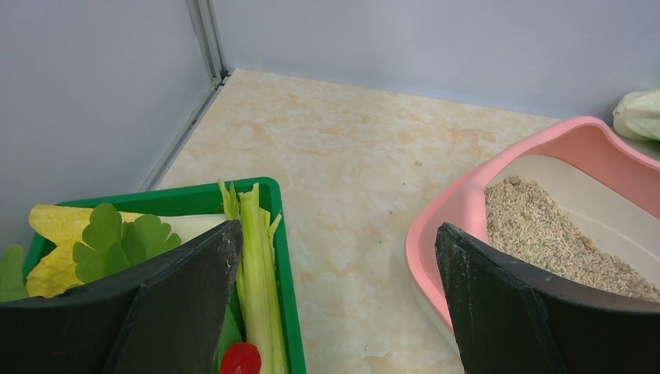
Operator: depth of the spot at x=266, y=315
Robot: 287 mm
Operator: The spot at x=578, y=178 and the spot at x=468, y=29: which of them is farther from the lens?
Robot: the spot at x=468, y=29
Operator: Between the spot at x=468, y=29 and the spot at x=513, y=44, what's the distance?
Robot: 77 mm
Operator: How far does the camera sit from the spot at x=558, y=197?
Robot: 433 mm
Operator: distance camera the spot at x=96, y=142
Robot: 407 mm
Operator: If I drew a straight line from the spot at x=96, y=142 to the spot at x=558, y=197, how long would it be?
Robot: 586 mm
